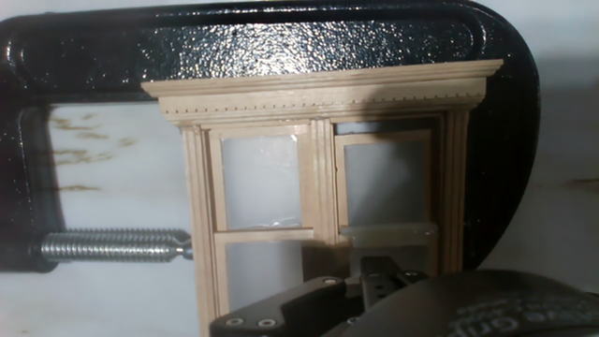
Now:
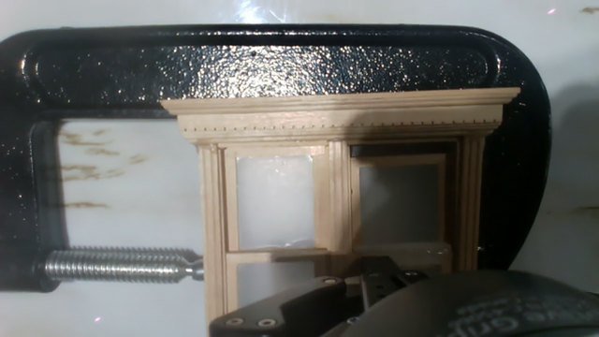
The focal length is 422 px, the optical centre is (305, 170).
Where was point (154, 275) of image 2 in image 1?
[146, 255]
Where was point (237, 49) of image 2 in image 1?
[217, 28]
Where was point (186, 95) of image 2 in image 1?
[169, 77]
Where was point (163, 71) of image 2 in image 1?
[145, 53]
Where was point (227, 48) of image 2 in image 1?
[208, 27]
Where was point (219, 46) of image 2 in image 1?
[199, 26]
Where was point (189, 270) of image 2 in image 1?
[180, 249]
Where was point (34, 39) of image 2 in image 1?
[18, 25]
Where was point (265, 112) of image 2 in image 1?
[245, 92]
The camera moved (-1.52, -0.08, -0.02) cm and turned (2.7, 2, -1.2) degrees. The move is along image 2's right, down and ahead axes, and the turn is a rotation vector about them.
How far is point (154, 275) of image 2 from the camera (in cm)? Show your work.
Same point in image 1: (146, 255)
Lens distortion: small
Corrected for the turn = (146, 255) rotated by (-2.7, -2, 1.2) degrees = (125, 274)
Parallax in x = 125 - 154 = -29 px
Pixels from centre = 125 - 305 = -180 px
Depth = (focal length * move right - pixels from centre * move ahead) / parallax = (422 * (-1.52) - (-180) * (-0.02)) / (-29) = (-641.44 - 3.6) / (-29) = -645.04 / (-29) = 22.2 cm
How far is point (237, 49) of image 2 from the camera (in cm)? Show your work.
Same point in image 1: (217, 28)
Lens distortion: small
Corrected for the turn = (217, 28) rotated by (-2.7, -2, 1.2) degrees = (206, 47)
Parallax in x = 206 - 237 = -31 px
Pixels from centre = 206 - 305 = -99 px
Depth = (focal length * move right - pixels from centre * move ahead) / parallax = (422 * (-1.52) - (-99) * (-0.02)) / (-31) = (-641.44 - 1.98) / (-31) = -643.42 / (-31) = 20.8 cm
